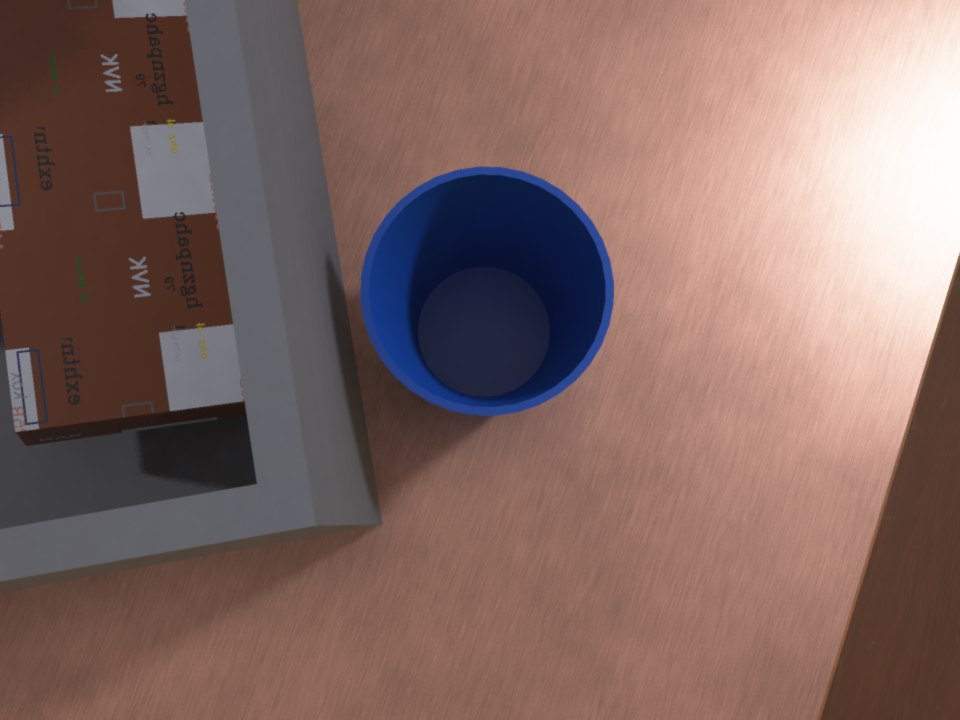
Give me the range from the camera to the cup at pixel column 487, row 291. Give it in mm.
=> Approx. 505 mm.
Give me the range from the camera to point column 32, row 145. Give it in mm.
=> Approx. 452 mm.
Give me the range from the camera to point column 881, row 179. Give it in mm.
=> Approx. 518 mm.
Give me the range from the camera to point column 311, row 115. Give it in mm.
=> Approx. 493 mm.
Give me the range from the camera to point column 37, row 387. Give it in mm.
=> Approx. 436 mm.
